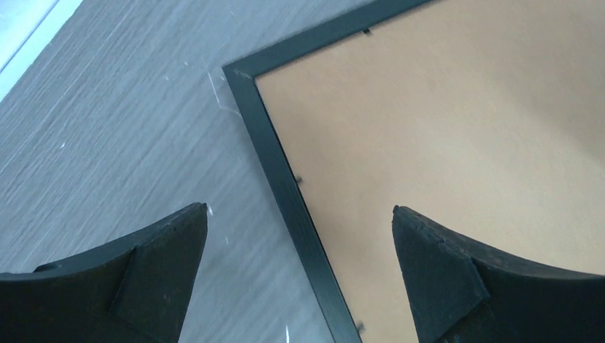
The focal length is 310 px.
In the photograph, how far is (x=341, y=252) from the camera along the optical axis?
23.2cm

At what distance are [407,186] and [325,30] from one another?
136mm

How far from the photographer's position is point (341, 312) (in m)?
0.228

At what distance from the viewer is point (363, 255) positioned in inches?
9.08

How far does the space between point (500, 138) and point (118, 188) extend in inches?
12.06

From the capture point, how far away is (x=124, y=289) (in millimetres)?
81

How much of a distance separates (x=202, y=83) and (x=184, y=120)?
3.4cm

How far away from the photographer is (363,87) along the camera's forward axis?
0.240m

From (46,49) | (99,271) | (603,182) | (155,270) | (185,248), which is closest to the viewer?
(99,271)

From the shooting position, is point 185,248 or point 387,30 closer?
point 185,248

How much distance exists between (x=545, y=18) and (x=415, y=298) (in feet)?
0.797

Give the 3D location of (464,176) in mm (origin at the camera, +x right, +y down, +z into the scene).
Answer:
(119, 4, 229)

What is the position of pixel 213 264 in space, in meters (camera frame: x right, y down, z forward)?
(-0.073, 0.076, 0.256)

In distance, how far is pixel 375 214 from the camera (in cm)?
23.2

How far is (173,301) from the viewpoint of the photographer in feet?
0.362

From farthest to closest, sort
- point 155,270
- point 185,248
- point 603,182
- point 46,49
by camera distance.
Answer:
1. point 46,49
2. point 603,182
3. point 185,248
4. point 155,270

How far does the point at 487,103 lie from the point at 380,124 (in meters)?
0.080

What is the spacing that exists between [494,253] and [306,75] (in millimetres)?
193

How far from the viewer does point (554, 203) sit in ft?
0.735

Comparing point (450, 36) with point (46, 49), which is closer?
point (450, 36)

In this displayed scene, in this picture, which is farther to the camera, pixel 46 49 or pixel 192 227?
pixel 46 49

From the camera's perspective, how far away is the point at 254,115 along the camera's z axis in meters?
0.244

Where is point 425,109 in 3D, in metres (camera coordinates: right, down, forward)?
(0.092, -0.047, 0.235)
